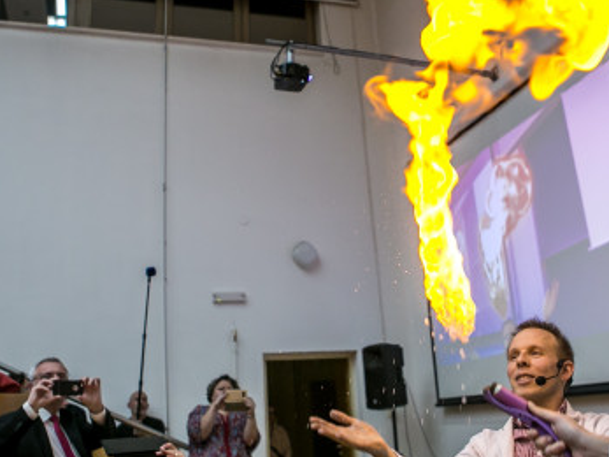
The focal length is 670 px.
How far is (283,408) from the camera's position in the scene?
983cm

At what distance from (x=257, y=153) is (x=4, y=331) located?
3.16 meters

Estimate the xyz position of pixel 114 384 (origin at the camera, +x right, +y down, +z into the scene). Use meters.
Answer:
(-1.83, 1.50, 6.59)

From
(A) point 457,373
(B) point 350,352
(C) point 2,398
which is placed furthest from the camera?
(B) point 350,352

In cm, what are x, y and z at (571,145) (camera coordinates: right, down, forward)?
(191, -60, 467)

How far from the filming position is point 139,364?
22.0ft

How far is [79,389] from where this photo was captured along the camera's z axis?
345 centimetres

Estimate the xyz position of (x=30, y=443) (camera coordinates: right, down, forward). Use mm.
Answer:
(-1228, 964, 3073)

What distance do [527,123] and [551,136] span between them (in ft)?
1.13

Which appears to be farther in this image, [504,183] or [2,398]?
[504,183]

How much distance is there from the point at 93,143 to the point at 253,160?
1.73 meters

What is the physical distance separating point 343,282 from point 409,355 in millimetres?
1092

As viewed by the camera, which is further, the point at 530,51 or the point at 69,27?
the point at 69,27

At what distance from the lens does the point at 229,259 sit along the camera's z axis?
7.24m

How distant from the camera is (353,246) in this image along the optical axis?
7671 millimetres

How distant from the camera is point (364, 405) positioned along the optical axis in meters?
7.32

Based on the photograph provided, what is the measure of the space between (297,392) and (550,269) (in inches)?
219

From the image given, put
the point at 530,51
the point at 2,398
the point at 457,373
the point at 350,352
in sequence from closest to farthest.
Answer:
the point at 2,398, the point at 530,51, the point at 457,373, the point at 350,352

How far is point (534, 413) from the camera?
156cm

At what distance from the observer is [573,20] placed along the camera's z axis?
473 centimetres

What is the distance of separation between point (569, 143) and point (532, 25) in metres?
1.10

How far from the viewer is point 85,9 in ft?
25.2

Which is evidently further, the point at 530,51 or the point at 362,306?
the point at 362,306
